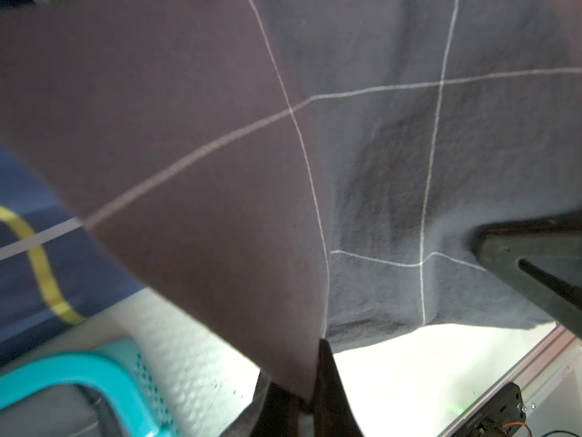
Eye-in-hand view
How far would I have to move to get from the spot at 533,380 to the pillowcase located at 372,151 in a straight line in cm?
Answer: My estimate is 53.7 centimetres.
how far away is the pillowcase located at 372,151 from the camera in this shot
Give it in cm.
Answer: It's about 12.0 centimetres away.
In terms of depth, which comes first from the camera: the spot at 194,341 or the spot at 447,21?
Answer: The spot at 447,21, by the look of it.
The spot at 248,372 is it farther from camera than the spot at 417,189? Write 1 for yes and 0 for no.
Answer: 1
